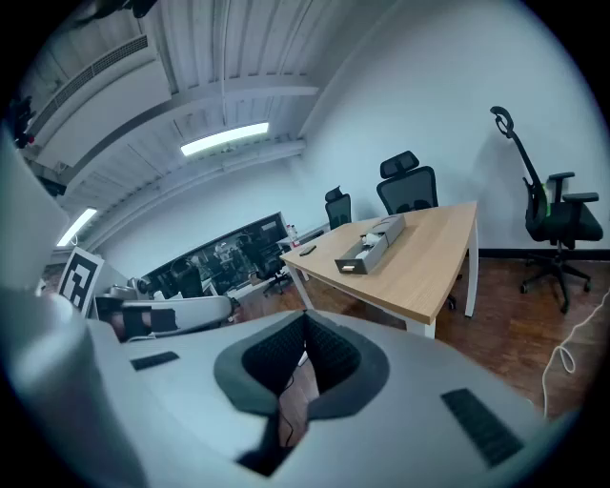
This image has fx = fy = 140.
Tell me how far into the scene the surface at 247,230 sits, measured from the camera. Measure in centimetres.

305 centimetres

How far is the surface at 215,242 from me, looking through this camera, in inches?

111 inches

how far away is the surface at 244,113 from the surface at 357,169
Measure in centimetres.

205 centimetres

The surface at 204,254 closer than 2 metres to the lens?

no

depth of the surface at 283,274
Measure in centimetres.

276 centimetres

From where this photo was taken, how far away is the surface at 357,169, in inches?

76 inches

